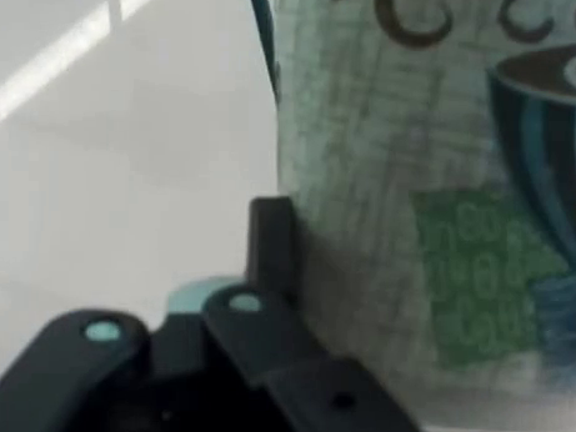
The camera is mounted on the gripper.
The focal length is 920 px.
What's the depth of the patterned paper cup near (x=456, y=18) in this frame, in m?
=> Roughly 0.135m from the viewpoint.
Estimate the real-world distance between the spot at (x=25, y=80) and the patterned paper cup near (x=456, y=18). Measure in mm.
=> approx 398mm
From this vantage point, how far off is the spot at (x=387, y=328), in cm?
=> It's roughly 14.6cm from the lens.
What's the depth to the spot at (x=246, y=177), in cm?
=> Around 59.2cm.
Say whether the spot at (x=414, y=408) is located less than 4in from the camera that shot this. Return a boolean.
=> False
